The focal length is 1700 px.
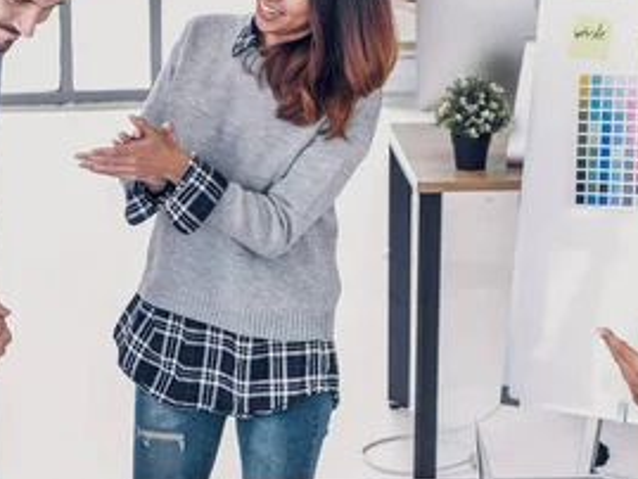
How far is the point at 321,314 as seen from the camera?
266 cm

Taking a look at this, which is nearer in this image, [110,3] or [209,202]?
[209,202]

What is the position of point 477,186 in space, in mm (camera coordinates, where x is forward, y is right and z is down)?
(3674, 337, -114)

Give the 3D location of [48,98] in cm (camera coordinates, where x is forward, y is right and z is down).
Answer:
(790, -126, -66)

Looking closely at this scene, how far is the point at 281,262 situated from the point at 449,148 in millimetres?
1451

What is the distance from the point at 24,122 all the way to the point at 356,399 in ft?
11.4

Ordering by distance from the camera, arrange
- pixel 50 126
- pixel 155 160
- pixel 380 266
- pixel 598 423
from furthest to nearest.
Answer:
pixel 50 126 > pixel 380 266 > pixel 598 423 > pixel 155 160

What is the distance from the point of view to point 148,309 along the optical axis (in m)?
2.66

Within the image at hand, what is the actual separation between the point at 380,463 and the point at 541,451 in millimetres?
398

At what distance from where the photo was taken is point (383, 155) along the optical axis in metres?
7.35

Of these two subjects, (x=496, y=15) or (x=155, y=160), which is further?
(x=496, y=15)

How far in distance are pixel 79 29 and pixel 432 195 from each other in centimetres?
451

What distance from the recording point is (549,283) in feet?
11.3

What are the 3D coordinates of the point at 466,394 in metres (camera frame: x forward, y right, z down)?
(4.65, 0.39, 0.42)

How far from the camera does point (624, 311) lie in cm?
338

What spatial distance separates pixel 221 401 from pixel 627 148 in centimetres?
110

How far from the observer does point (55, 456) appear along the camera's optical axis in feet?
13.5

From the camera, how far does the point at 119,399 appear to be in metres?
4.51

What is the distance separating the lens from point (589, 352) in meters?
3.43

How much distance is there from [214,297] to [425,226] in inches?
47.1

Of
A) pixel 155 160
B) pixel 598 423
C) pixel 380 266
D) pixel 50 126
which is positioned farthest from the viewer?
pixel 50 126

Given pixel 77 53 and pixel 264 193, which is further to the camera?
pixel 77 53

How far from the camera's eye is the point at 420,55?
4.11 meters
